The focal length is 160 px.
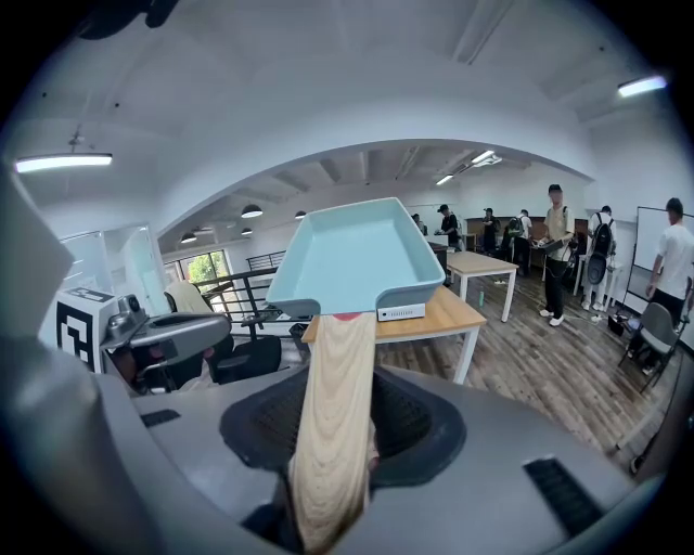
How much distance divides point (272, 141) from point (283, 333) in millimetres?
2367

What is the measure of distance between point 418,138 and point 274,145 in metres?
1.508

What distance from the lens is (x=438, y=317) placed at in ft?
2.687

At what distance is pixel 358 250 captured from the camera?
18.7 cm

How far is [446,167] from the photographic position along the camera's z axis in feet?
14.611

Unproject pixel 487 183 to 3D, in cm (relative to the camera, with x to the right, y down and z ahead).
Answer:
(462.9, -328.4, 393.0)

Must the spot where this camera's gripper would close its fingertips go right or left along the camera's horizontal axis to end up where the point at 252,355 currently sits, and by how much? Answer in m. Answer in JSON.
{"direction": "left", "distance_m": 0.776}

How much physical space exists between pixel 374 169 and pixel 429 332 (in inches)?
244.54

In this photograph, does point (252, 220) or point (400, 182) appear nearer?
point (400, 182)

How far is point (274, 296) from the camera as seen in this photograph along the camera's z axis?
13.4 cm

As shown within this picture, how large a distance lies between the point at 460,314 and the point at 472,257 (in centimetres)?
178.2

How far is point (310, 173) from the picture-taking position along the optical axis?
4879mm

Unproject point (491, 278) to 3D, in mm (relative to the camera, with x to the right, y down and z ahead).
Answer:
(3232, -112, 2969)

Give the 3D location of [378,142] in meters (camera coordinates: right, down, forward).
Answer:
(0.316, -1.398, 1.320)

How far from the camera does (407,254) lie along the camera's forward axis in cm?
17.0

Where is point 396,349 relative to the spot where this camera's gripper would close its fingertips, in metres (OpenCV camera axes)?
(0.536, 0.664, 1.549)

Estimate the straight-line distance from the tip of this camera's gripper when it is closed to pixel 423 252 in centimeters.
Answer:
12.0

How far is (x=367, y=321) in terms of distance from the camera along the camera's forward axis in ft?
0.340

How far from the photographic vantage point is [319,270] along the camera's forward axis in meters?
0.172

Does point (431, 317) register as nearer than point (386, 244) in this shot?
No

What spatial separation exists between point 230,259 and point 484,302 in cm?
890.5

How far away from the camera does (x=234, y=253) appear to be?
679.2 centimetres

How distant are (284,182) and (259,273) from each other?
4.247m

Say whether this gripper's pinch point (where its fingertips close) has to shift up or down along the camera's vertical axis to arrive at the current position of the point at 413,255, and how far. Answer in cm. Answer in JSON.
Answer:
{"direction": "up", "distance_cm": 8.1}

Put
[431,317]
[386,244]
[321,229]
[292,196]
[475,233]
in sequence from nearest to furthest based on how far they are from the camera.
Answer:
[386,244]
[321,229]
[431,317]
[475,233]
[292,196]

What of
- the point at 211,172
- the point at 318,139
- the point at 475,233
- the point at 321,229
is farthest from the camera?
the point at 475,233

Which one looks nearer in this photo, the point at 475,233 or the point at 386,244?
the point at 386,244
